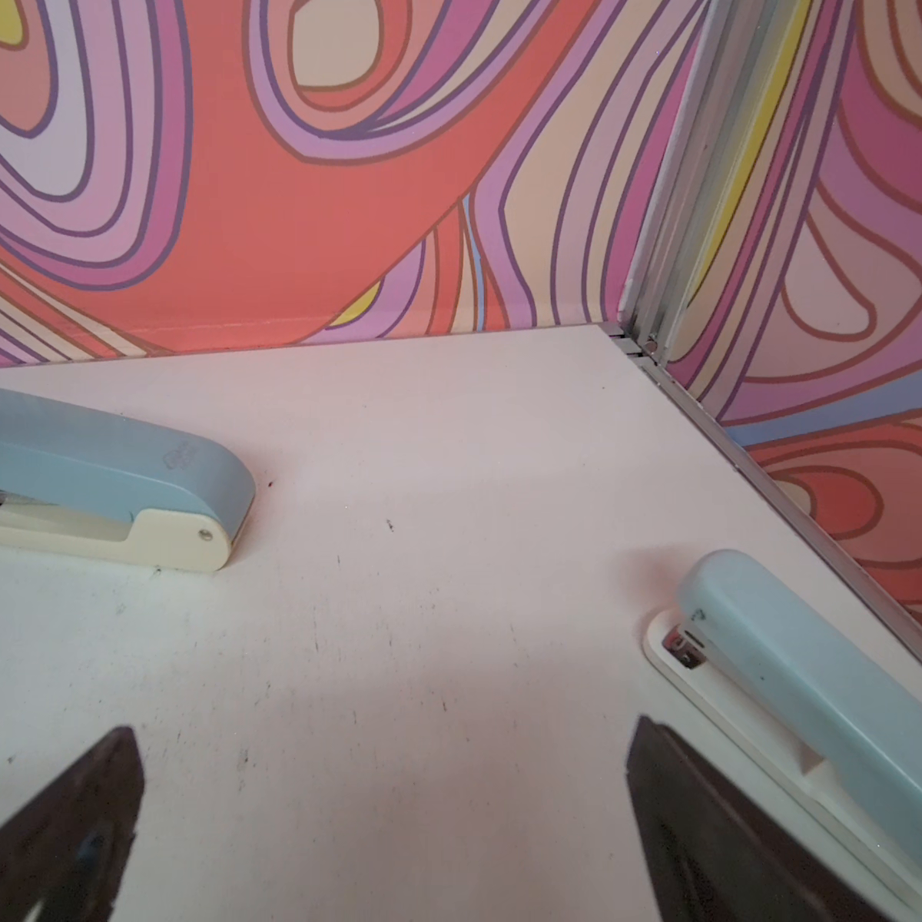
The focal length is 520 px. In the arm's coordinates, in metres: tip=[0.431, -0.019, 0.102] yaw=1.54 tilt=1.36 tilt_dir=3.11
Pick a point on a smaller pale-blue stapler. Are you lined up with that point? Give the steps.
Smaller pale-blue stapler: pixel (82, 482)
Going straight down, the gripper lands at: (386, 906)
Error right in the picture ~ -0.133 m
Error up in the picture ~ 0.123 m
Picture right, in the arm's axes = (cos(yaw), sin(yaw)) = (cos(1.54), sin(1.54)) = (0.031, 1.000)
Picture up, in the arm's axes = (-sin(yaw), cos(yaw)) = (-1.000, 0.031)
Move = error right * picture right + error up * picture up = -0.133 * (0.031, 1.000) + 0.123 * (-1.000, 0.031) = (-0.127, -0.129) m
Goal = tip + move = (0.431, -0.019) + (-0.127, -0.129) = (0.304, -0.148) m
Length of the move = sqrt((-0.127)**2 + (-0.129)**2) = 0.181 m
Lined up (within 0.02 m)? 0.181 >= 0.02, so no
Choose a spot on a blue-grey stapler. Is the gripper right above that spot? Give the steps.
Blue-grey stapler: pixel (902, 792)
Going straight down, the gripper lands at: (386, 906)
Error right in the picture ~ 0.146 m
Error up in the picture ~ 0.019 m
Picture right, in the arm's axes = (cos(yaw), sin(yaw)) = (cos(1.54), sin(1.54)) = (0.031, 1.000)
Picture up, in the arm's axes = (-sin(yaw), cos(yaw)) = (-1.000, 0.031)
Move = error right * picture right + error up * picture up = 0.146 * (0.031, 1.000) + 0.019 * (-1.000, 0.031) = (-0.014, 0.147) m
Goal = tip + move = (0.431, -0.019) + (-0.014, 0.147) = (0.417, 0.128) m
Length of the move = sqrt((-0.014)**2 + 0.147**2) = 0.148 m
Lined up (within 0.02 m)? 0.148 >= 0.02, so no
